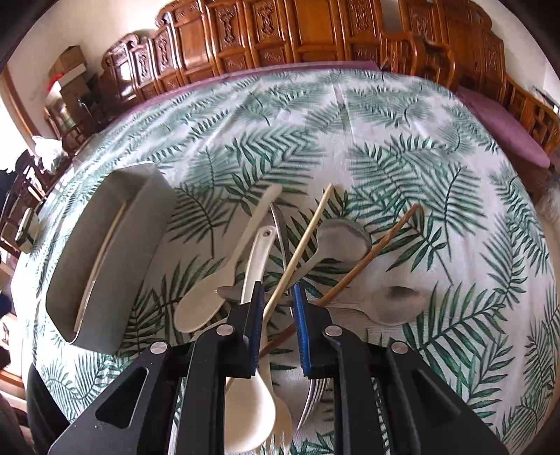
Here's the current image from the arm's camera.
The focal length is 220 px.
Input: Which is farther from the spot the photo was taken from, the tray at [153, 224] or the pale chopstick at [298, 256]?
Output: the tray
Input: Looking at this photo, what's the depth of the spot at pixel [137, 174] in cm?
Output: 22.1 centimetres
Input: Quick one: the spot at pixel [256, 193] or the spot at pixel [454, 307], which is farther out from the camera?
Output: the spot at pixel [256, 193]
Input: Need the farther of the spot at pixel [400, 394] and the spot at pixel [152, 278] from the camera.
Output: the spot at pixel [152, 278]
